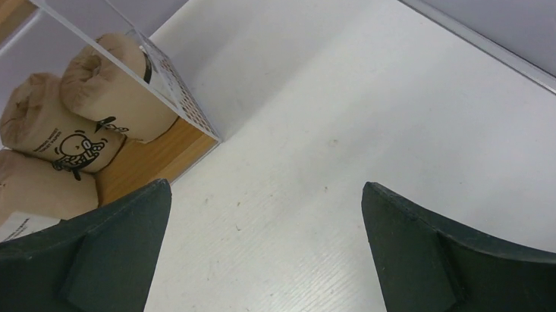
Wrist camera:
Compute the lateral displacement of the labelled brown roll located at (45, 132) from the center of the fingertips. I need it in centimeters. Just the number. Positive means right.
-27.0

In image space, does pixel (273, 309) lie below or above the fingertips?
below

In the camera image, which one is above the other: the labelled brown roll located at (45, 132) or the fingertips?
the labelled brown roll located at (45, 132)

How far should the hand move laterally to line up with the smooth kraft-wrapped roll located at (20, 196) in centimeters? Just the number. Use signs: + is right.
-28.2

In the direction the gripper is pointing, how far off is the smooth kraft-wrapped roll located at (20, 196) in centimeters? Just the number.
11.3

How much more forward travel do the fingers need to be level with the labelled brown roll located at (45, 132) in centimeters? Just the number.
18.5

